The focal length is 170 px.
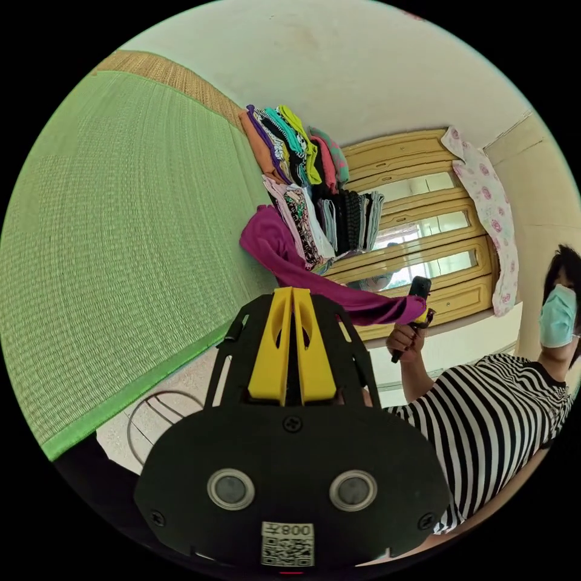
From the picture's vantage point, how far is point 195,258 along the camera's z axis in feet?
0.920

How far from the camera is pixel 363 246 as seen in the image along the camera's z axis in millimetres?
1146

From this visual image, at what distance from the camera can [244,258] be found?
418 mm

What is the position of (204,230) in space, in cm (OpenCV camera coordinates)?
(-18.4, -13.4, 31.4)

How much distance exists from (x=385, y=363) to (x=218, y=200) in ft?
6.803

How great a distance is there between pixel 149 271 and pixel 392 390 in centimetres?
243.7

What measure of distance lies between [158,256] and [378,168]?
1819 mm

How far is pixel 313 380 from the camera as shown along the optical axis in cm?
6.6

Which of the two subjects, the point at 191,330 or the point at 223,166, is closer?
the point at 191,330

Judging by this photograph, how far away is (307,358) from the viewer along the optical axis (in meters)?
0.075

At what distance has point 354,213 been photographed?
1.086m

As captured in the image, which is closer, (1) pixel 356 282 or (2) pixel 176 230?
(2) pixel 176 230

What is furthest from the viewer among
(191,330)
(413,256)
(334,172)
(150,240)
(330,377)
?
(413,256)

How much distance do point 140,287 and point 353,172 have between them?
5.886 ft

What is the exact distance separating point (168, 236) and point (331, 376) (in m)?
0.303

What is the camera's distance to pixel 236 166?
48.6 cm

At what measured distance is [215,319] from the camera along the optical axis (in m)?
0.292

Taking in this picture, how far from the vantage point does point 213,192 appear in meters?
0.358

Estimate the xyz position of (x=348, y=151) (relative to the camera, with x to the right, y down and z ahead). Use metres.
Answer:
(0.544, -1.398, 1.258)

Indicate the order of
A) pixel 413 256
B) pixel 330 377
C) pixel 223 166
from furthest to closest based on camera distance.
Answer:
pixel 413 256, pixel 223 166, pixel 330 377

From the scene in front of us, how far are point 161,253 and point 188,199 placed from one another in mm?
153

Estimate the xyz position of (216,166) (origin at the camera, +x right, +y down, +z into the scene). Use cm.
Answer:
(-22.4, -38.0, 38.7)

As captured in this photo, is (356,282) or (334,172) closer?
(334,172)
